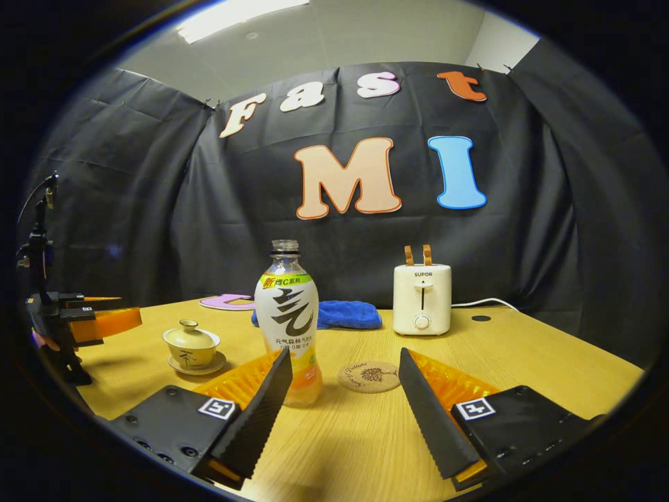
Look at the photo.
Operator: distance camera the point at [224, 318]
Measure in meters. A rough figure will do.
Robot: about 0.60m
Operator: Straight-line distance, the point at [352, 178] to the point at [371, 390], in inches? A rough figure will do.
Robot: about 31in
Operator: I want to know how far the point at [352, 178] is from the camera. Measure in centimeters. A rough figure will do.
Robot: about 82cm
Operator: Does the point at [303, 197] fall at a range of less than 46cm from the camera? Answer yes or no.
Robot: no
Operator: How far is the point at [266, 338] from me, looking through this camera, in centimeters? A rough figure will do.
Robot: about 20cm
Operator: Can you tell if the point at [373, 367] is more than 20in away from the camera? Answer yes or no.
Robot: no
